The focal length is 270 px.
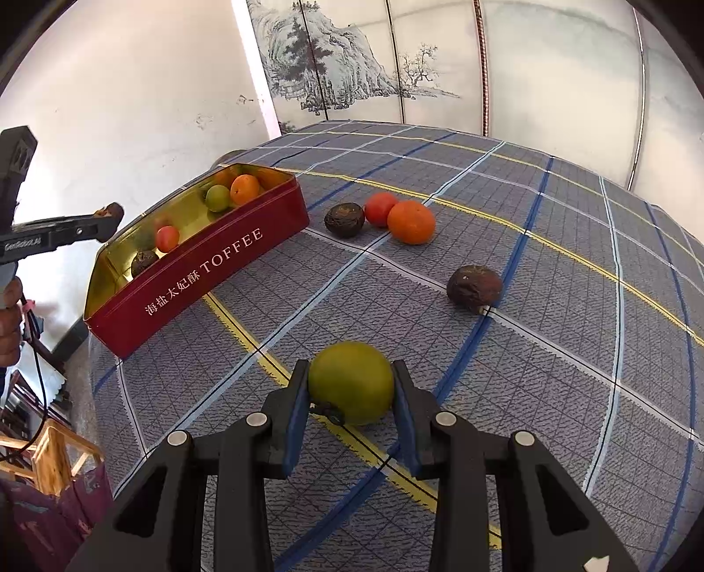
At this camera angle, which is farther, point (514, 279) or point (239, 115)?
point (239, 115)

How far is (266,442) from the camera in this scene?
69mm

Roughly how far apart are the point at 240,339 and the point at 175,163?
1727 mm

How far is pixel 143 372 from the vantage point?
0.160m

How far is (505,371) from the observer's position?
0.126 meters

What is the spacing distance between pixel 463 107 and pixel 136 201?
1754 millimetres

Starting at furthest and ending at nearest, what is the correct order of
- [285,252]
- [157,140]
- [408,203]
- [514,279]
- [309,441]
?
[157,140] → [285,252] → [408,203] → [514,279] → [309,441]

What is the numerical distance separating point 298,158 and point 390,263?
1.121ft

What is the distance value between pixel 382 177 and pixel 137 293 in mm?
294

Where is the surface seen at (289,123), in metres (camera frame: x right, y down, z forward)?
(-0.399, -1.154, 1.479)

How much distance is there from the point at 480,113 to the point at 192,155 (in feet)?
5.244

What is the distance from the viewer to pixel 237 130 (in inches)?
57.07

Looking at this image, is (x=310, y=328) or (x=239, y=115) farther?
(x=239, y=115)

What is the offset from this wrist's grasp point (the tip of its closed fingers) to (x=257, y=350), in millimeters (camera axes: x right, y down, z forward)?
(-60, -4, 33)

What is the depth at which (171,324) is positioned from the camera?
190 mm

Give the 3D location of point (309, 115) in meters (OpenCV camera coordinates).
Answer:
(-0.242, -1.091, 1.327)

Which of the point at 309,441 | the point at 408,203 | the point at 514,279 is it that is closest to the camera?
the point at 309,441

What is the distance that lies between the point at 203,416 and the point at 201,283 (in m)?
0.114

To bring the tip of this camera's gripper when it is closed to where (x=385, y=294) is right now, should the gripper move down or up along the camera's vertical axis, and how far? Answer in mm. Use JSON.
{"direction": "up", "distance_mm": 40}

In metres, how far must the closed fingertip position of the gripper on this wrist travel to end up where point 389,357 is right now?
0.027

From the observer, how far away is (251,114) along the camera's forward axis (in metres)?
1.454

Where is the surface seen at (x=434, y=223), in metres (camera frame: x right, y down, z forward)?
(0.066, -0.059, 0.198)

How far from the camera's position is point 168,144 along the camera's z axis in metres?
1.170

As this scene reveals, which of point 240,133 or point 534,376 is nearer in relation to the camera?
point 534,376

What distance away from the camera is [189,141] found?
1.259 metres

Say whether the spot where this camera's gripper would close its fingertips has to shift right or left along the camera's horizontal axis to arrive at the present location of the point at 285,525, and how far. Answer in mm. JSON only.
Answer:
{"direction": "left", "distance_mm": 31}

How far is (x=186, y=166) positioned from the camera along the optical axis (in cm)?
133.0
